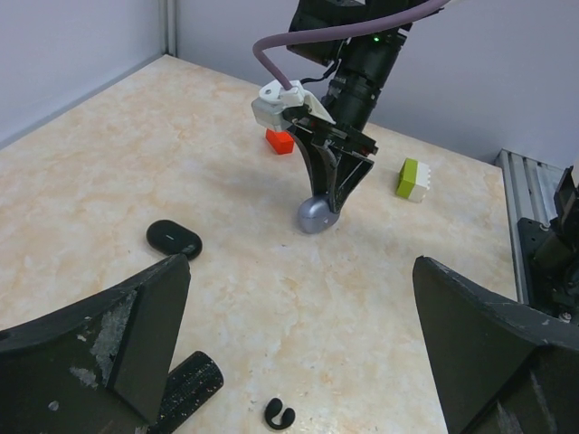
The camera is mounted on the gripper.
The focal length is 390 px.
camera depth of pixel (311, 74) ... 80.5 cm.
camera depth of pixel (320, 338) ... 40.7 cm.
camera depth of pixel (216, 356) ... 37.5 cm.
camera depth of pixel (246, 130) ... 66.0 cm.
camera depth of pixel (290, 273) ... 46.1 cm.
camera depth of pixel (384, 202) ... 58.8 cm.
